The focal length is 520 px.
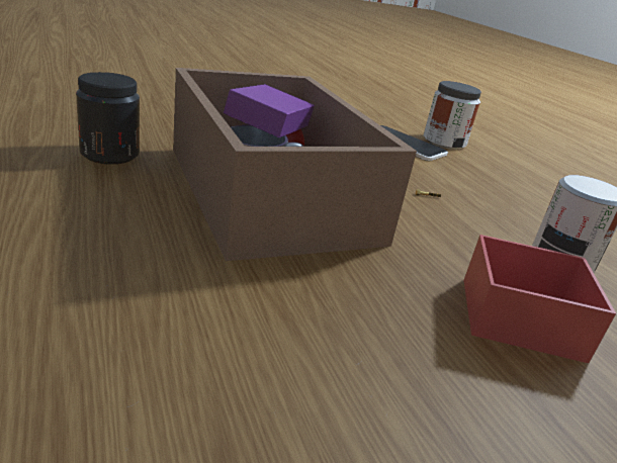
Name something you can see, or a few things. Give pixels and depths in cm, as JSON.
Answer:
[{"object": "jar", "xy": [108, 117], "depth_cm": 65.3}, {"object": "box", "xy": [268, 109], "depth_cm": 63.0}, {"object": "can", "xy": [582, 218], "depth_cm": 55.7}]

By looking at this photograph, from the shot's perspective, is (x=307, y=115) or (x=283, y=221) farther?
(x=307, y=115)

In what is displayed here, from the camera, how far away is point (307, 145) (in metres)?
0.782

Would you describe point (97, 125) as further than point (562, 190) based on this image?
Yes

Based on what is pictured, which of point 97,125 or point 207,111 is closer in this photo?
point 207,111

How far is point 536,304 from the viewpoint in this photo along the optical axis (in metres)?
0.459

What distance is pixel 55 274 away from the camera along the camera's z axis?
1.544 ft

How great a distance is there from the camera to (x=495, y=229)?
0.697 meters

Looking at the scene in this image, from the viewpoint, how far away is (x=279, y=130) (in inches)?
24.96

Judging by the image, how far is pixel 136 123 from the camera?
27.02 inches

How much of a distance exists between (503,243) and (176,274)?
1.093 feet

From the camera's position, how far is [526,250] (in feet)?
1.768

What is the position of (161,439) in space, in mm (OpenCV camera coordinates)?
(-96, 135, 340)

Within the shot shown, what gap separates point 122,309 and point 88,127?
1.041 ft

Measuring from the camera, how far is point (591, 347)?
468mm

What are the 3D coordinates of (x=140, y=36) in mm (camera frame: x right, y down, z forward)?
(-463, -536, 1430)

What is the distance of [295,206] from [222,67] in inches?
33.55

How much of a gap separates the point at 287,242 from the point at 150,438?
25.7 cm
